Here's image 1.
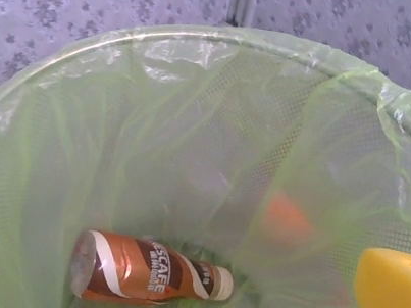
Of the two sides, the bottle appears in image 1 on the left.
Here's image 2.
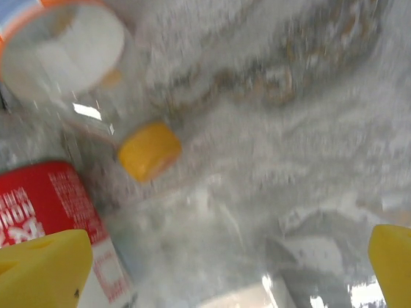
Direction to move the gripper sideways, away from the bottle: right.
